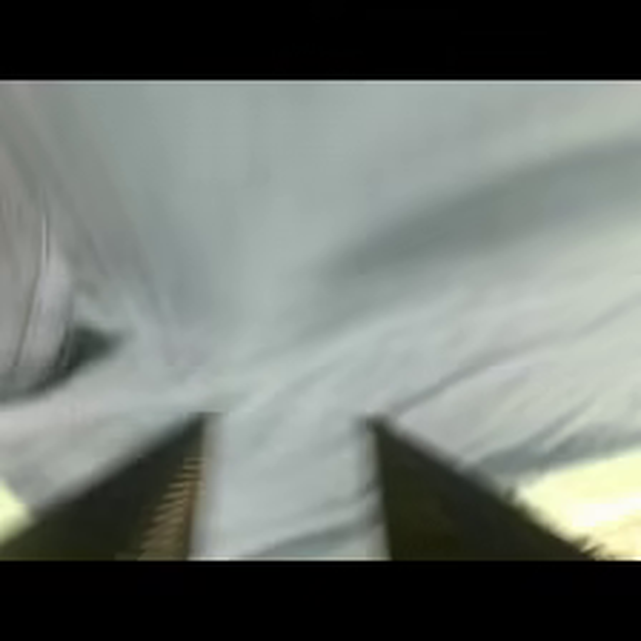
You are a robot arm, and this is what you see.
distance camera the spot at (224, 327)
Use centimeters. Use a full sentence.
The spot at (224, 327) has a depth from the camera of 23.0 cm.
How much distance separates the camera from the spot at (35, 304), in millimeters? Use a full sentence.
The spot at (35, 304) lies at roughly 195 mm from the camera.
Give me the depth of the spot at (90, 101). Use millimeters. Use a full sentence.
The spot at (90, 101) lies at roughly 163 mm from the camera.
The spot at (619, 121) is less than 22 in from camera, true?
Yes
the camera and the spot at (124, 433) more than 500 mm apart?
No
